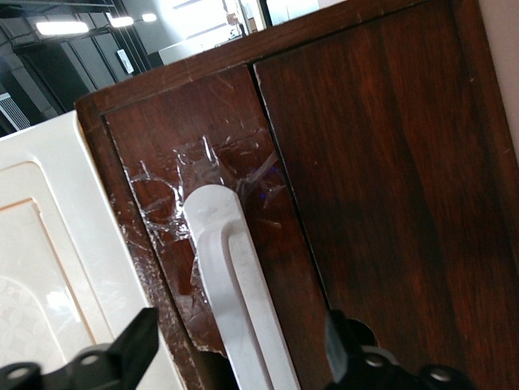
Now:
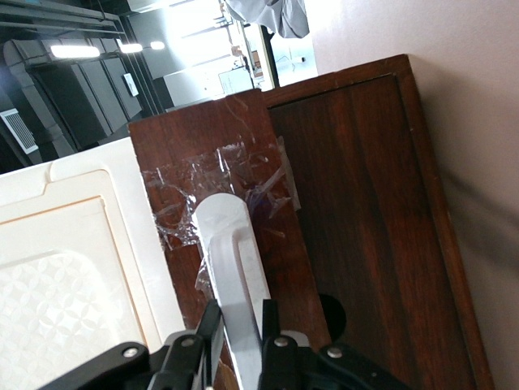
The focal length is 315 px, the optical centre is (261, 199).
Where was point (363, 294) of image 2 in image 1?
[402, 316]
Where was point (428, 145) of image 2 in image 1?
[498, 102]
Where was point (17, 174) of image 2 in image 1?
out of view
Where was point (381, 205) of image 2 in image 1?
[427, 193]
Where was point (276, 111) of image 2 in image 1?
[271, 63]
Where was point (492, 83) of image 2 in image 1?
out of view
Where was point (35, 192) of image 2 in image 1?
out of view
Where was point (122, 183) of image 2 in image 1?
[60, 179]
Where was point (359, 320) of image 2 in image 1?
[396, 349]
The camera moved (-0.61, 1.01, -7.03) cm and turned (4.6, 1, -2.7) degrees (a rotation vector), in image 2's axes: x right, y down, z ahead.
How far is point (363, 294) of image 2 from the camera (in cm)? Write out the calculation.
Same point in image 1: (402, 316)
Lens distortion: small
Without the rotation = (402, 316) rotated by (-4.6, -1, 2.7) degrees = (394, 351)
Parallax in y = 351 − 294 = 57 px
Pixels from centre = 351 − 199 = 152 px
Depth = (focal length × move down − pixels from centre × move ahead) ÷ parallax = (315 × 1.01 − 152 × (-7.03)) ÷ 57 = (318.15 − (-1068.56)) ÷ 57 = 1386.71 ÷ 57 = 24.3 cm
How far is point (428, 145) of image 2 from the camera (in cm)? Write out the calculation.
Same point in image 1: (498, 102)
Lens distortion: small
Without the rotation = (498, 102) rotated by (-4.6, -1, 2.7) degrees = (489, 141)
Parallax in x = 489 − 428 = 61 px
Pixels from centre = 489 − 261 = 228 px
Depth = (focal length × move right − pixels from centre × move ahead) ÷ parallax = (315 × (-0.61) − 228 × (-7.03)) ÷ 61 = (-192.15 − (-1602.84)) ÷ 61 = 1410.69 ÷ 61 = 23.1 cm
